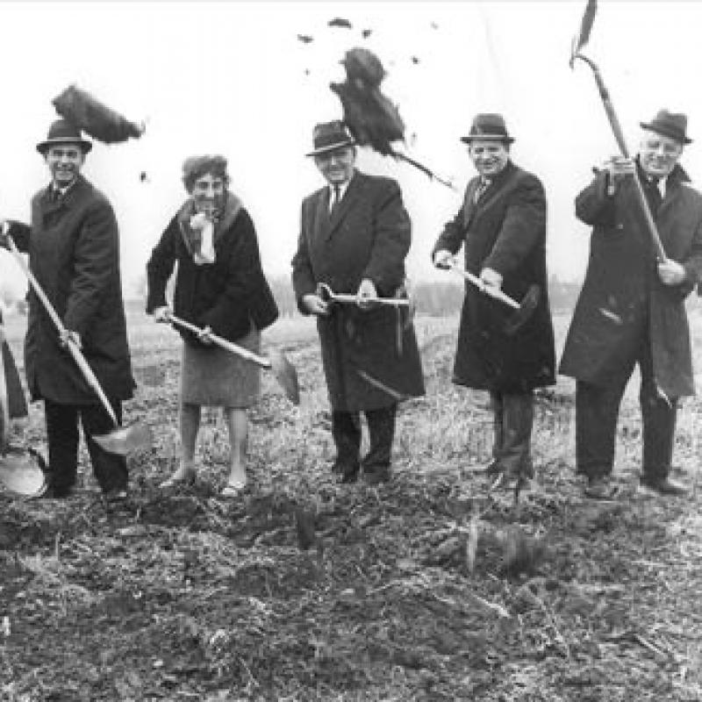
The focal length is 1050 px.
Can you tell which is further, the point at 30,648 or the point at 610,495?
the point at 610,495

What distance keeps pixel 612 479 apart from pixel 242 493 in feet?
5.99

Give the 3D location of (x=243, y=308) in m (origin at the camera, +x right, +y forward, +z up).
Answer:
(-0.49, 4.82, 0.19)

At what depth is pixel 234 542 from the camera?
4.16 metres

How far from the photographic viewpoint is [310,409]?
6988mm

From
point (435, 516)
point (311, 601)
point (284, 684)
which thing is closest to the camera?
point (284, 684)

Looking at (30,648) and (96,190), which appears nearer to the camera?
(30,648)

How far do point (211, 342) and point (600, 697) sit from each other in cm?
253

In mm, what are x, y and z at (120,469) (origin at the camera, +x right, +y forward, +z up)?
(-1048, 4785, -541)

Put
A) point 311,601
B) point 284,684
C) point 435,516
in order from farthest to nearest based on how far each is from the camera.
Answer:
point 435,516
point 311,601
point 284,684

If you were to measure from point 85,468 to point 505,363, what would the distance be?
2.24 meters

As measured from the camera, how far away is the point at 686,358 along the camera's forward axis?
4.95m

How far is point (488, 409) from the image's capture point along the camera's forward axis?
23.4 feet

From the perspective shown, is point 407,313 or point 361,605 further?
point 407,313

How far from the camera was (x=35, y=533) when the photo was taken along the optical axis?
4.25 metres

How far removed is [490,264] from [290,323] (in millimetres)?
6609

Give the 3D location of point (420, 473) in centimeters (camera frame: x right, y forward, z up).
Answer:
(35, 522, -61)

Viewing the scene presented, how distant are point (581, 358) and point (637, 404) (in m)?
3.02

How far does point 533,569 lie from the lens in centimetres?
388

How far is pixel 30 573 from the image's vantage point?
12.5 feet

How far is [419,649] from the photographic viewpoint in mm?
3178

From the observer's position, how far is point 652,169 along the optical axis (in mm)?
4816

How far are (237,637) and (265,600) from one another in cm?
35
